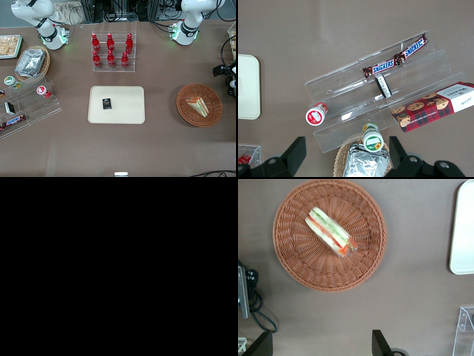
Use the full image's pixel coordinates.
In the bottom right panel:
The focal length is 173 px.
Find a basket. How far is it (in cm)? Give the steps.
Position in the image: (292, 261)
Edges: (272, 234), (386, 234)
Apparent size = 386 − 272 = 114 px
Physical size ≈ 28.9 cm
Distance = focal length × physical size / apparent size = 173 × 28.9 / 114 = 43.9 cm
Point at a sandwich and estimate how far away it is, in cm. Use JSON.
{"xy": [331, 237], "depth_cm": 39.2}
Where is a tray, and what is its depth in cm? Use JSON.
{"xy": [471, 248], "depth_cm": 51.2}
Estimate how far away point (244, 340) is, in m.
0.589
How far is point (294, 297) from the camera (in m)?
0.552
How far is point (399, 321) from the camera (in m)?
0.583
